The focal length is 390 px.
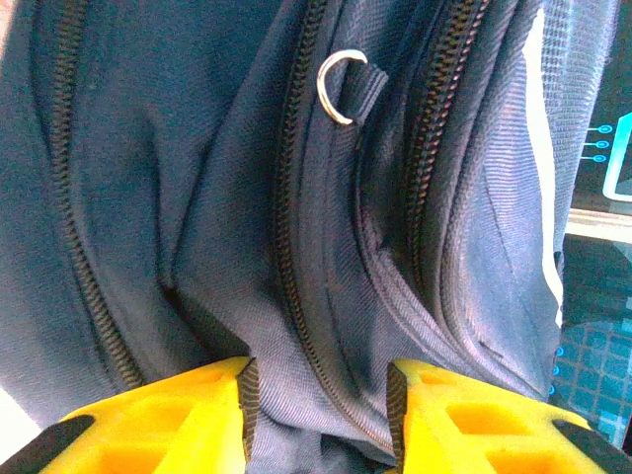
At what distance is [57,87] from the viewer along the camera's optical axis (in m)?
0.084

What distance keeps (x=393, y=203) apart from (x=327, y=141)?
2.1cm

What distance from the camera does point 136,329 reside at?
0.303ft

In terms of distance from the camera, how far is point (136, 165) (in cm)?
8.9

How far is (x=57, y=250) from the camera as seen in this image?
0.304 ft

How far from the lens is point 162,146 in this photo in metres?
0.086

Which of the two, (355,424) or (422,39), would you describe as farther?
(355,424)

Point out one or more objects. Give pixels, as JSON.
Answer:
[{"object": "small metal ring", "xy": [339, 87]}]

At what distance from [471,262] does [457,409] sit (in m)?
0.038

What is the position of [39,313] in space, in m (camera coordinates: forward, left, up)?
(0.096, 0.070, -0.019)

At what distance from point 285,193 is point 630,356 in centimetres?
84.2

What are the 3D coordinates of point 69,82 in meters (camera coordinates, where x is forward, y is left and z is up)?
(0.084, 0.055, 0.034)

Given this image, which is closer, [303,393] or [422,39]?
[422,39]

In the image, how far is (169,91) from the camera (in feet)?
0.276

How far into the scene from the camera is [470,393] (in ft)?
0.234

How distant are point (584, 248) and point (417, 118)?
859 mm

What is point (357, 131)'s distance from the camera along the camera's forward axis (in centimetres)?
8.4
